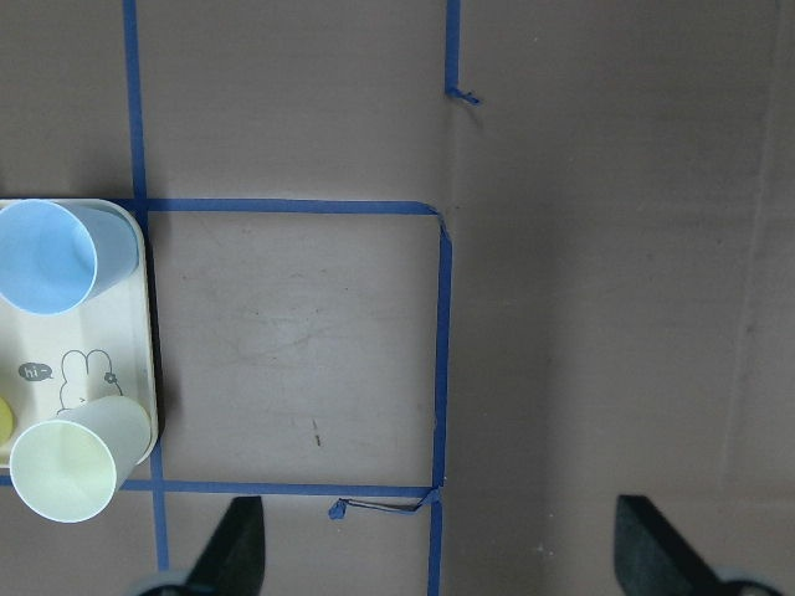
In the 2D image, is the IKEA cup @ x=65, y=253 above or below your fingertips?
In the 2D image, the IKEA cup @ x=65, y=253 is above the fingertips.
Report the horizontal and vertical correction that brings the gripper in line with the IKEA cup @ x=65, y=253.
Adjust 27.4 cm left and 6.1 cm up.
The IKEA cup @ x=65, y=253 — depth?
Somewhere near 44.5 cm.
